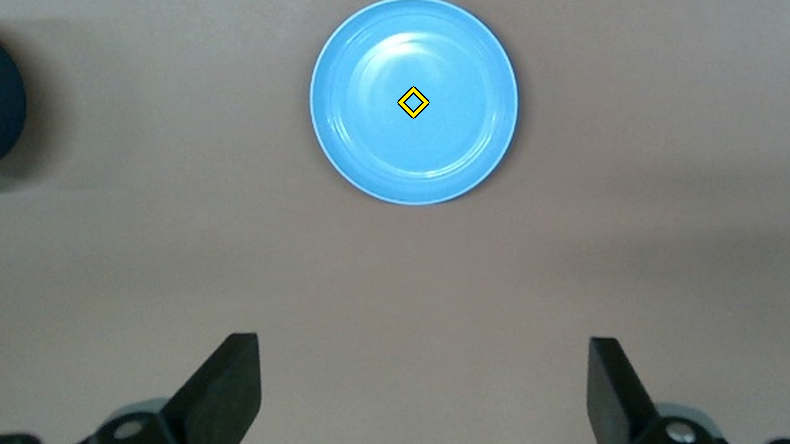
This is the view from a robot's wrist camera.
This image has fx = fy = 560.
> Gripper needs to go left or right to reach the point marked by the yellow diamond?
left
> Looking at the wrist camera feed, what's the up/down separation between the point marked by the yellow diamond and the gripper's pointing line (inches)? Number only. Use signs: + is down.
-2.2
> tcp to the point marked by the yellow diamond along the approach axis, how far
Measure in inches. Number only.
15.4
